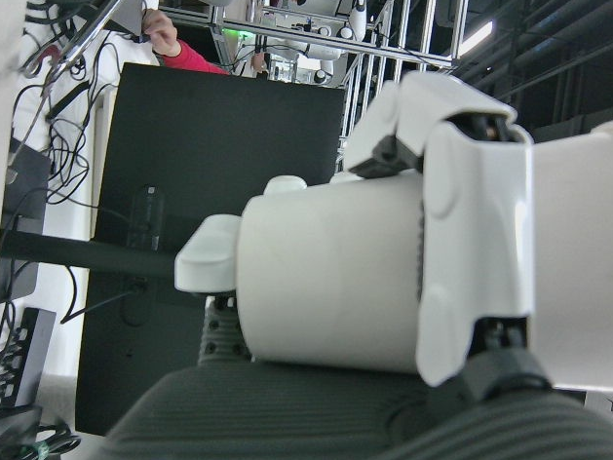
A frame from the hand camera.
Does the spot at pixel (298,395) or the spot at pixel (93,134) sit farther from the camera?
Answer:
the spot at pixel (93,134)
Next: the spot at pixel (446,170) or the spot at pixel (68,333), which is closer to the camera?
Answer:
the spot at pixel (446,170)
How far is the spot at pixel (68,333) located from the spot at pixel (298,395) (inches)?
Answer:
32.5 inches
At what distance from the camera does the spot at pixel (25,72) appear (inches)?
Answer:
17.4 inches
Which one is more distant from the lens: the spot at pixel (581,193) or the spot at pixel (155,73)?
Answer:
the spot at pixel (155,73)
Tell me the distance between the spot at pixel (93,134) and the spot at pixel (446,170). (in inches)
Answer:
33.0 inches
